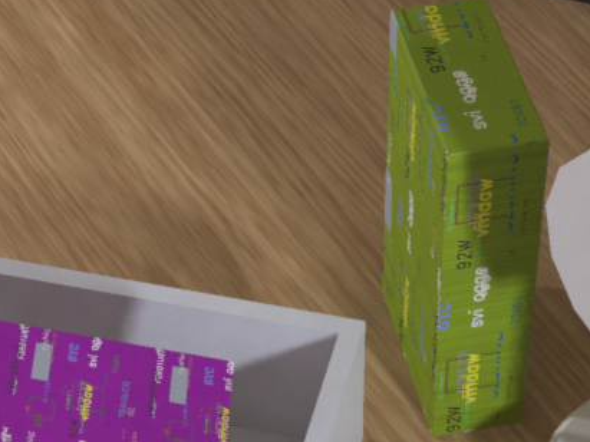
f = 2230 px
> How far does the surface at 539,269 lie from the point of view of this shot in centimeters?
105.1 cm.
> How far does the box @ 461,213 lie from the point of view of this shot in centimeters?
88.3 cm.
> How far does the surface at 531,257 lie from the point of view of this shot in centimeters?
91.0 cm.
